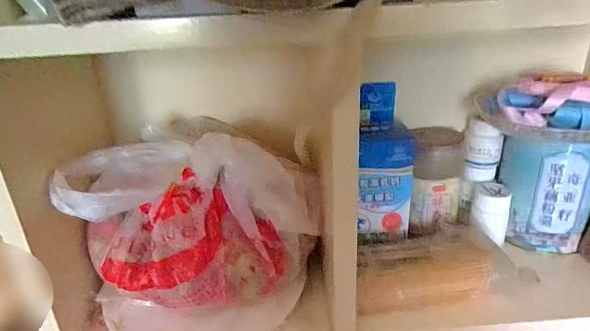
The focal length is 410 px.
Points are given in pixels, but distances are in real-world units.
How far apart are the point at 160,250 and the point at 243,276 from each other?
7.2cm

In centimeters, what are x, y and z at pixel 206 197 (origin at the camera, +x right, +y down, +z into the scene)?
(-8.0, 2.9, 36.9)

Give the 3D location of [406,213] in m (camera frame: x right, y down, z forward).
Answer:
(0.121, 0.052, 0.443)

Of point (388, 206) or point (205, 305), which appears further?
point (388, 206)

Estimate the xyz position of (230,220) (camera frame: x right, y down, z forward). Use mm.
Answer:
(-57, 49, 364)

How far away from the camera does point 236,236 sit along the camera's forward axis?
35.6cm

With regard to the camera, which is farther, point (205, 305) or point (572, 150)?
point (572, 150)

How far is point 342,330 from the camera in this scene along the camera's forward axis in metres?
0.350

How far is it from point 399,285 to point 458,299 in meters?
0.055

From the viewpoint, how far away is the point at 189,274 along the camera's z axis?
334 millimetres

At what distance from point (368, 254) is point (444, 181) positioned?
121mm

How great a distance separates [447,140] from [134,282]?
1.121 feet

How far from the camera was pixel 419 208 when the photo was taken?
0.453 m

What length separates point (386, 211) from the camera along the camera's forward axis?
43.8 cm

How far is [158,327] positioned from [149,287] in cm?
4.5

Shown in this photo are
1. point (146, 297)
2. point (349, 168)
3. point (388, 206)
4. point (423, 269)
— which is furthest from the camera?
point (388, 206)

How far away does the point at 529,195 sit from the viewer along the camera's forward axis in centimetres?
43.5

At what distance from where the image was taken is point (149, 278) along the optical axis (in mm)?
335

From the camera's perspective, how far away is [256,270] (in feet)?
1.163

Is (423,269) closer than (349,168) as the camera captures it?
No

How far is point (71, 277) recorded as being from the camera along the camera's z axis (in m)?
0.365

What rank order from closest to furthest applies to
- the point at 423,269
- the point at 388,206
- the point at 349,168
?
the point at 349,168, the point at 423,269, the point at 388,206

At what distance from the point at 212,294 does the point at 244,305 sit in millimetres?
30
